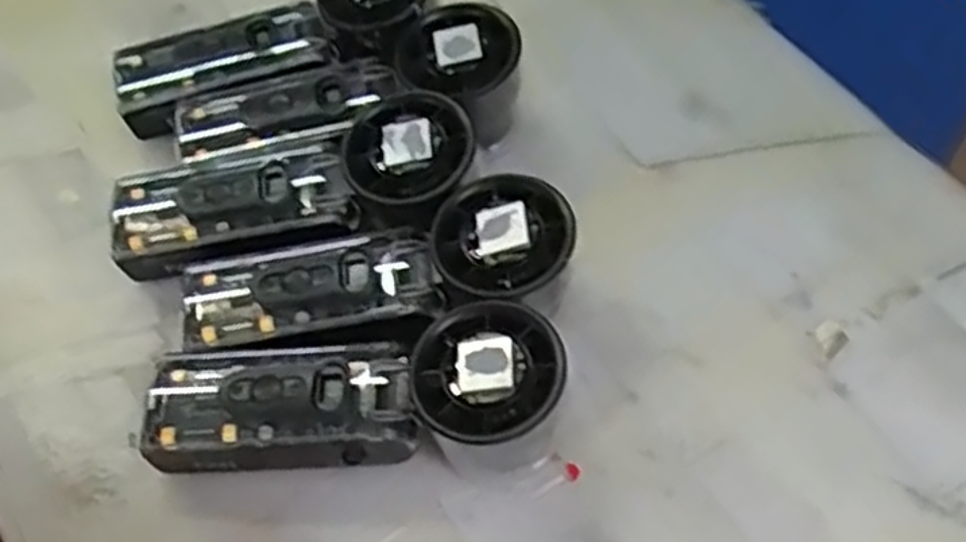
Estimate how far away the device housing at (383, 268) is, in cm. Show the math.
Edges: (182, 338), (575, 219)
Actual size: about 17.2 cm
Size in the image = sqrt((575 - 182)^2 + (338 - 219)^2) = 411 px
Focal length: about 960 px
Depth = focal length * actual size / size in the image = 960 * 17.2 / 411 = 40.2 cm
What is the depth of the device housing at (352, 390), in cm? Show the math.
Edges: (148, 390), (565, 385)
Actual size: about 16.5 cm
Size in the image = sqrt((565 - 148)^2 + (390 - 385)^2) = 417 px
Depth = focal length * actual size / size in the image = 960 * 16.5 / 417 = 38.0 cm
